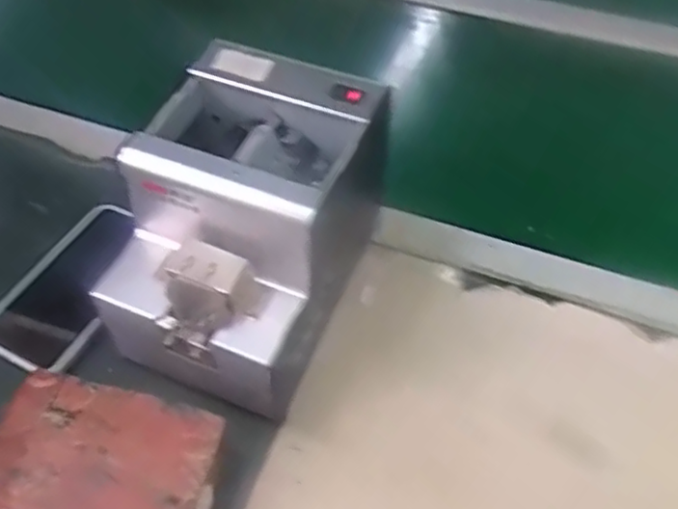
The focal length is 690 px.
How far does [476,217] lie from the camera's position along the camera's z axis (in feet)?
1.811

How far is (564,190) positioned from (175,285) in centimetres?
32.5

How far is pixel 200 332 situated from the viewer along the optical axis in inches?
15.58

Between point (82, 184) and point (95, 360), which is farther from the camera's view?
point (82, 184)

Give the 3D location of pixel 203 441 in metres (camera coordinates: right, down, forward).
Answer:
(-0.079, 0.109, 0.394)

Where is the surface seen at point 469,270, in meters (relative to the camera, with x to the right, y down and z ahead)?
(0.097, 0.012, 0.522)

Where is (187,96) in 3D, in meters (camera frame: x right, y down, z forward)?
(-0.094, -0.098, 0.426)

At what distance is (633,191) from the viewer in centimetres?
56.8

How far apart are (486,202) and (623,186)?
111 mm

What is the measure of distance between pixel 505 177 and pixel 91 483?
374 mm

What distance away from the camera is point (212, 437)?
1.303 ft

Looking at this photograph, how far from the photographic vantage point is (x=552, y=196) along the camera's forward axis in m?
0.559

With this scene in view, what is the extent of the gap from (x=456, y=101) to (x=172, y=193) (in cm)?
24.2

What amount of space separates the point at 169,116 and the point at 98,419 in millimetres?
190

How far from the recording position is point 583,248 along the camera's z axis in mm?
575

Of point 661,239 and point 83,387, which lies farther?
point 661,239

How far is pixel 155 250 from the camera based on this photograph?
0.440m

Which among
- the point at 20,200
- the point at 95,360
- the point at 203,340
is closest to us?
the point at 203,340

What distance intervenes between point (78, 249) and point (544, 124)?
374 millimetres

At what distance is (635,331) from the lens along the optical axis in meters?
0.487

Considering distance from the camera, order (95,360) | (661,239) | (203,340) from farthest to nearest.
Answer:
1. (661,239)
2. (95,360)
3. (203,340)

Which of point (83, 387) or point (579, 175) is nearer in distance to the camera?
point (83, 387)

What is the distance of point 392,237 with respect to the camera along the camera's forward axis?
0.520 metres
